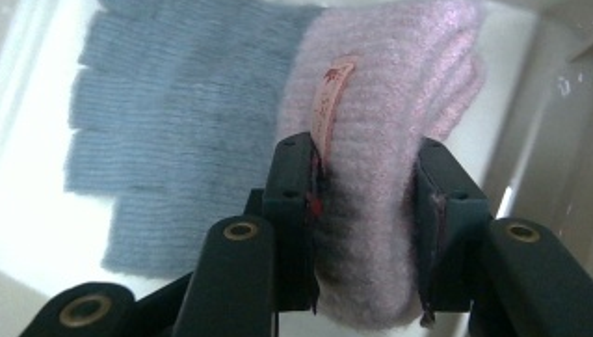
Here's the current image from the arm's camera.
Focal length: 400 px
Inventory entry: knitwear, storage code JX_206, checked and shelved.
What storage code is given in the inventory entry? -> JX_206
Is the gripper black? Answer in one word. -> Yes
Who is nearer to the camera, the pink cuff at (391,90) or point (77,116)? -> the pink cuff at (391,90)
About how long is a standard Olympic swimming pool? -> 50 metres
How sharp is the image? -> Soft and slightly blurry
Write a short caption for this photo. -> A black gripper closes around a folded pink knitted item beside a blue-grey ribbed cloth item.
